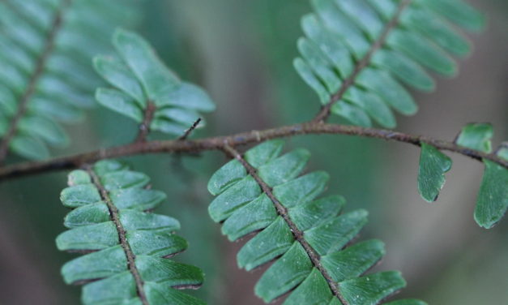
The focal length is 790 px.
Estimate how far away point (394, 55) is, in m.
0.20
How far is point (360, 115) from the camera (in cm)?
19.0
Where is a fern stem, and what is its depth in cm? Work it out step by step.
Position in the image: (146, 122)
Endpoints: (140, 141), (152, 101)
Apparent size = sqrt((152 - 140)^2 + (141 - 101)^2) = 42 px
Physical size: about 1.0 cm
Depth = focal length * physical size / apparent size = 790 * 1.0 / 42 = 18.8 cm
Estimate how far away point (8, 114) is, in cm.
20.7
